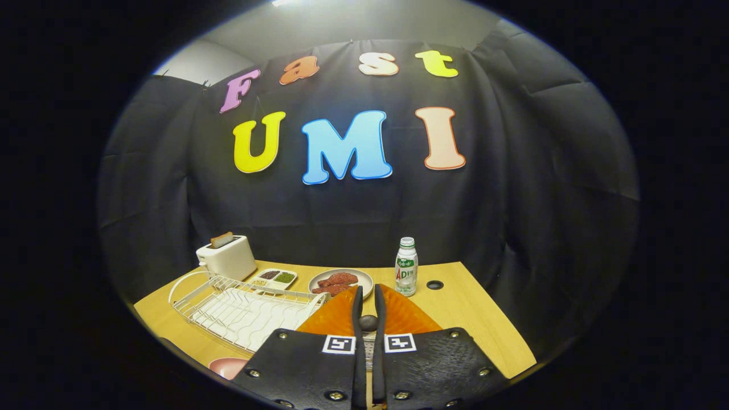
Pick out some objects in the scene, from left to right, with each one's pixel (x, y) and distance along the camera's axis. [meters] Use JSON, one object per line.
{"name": "bread slice", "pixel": [216, 242], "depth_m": 0.473}
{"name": "white toaster", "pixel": [235, 260], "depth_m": 0.507}
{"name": "colorful letter cutout", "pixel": [244, 161], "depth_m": 0.666}
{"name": "divided food tray", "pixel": [273, 278], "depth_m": 0.554}
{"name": "raw meat", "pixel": [339, 278], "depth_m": 0.564}
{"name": "colorful letter cutout", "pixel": [363, 136], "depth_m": 0.629}
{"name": "round plate", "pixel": [365, 280], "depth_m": 0.565}
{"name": "white green bottle", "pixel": [406, 266], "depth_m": 0.450}
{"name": "colorful letter cutout", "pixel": [443, 153], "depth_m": 0.619}

